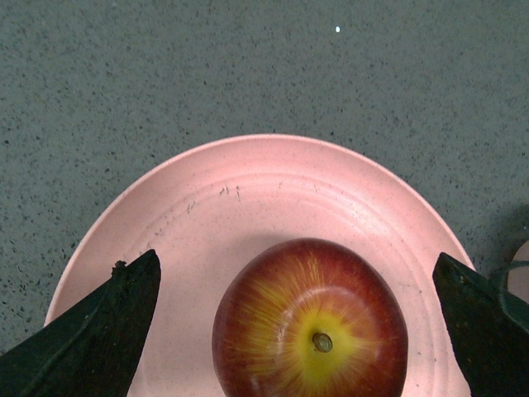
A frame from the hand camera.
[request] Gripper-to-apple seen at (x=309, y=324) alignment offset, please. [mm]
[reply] 5 millimeters to the right / 25 millimeters down
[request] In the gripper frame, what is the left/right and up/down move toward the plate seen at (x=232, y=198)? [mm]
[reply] 29 millimeters to the left / 30 millimeters down
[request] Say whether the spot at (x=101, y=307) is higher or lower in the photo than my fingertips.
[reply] lower
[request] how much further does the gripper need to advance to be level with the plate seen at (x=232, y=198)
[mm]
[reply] 95 millimeters
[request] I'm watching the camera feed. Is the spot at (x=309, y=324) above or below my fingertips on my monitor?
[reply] below
